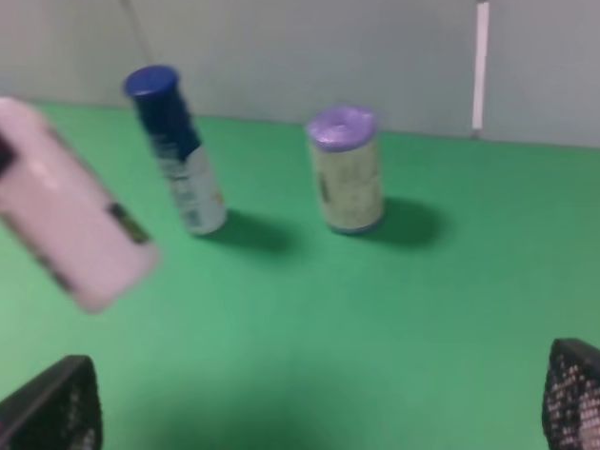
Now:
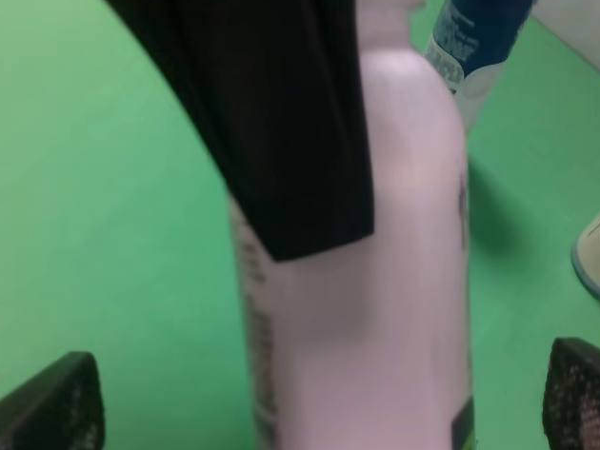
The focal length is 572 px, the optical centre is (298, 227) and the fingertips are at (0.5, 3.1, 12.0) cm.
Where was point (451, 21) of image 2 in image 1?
[155, 141]
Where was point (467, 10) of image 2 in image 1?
[155, 131]
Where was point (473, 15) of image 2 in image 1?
[161, 131]
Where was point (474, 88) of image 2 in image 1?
[198, 168]
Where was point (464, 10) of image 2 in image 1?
[154, 132]
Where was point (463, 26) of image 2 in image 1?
[161, 140]
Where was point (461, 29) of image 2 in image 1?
[161, 142]
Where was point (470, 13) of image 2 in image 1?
[158, 131]
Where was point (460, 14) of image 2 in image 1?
[154, 136]
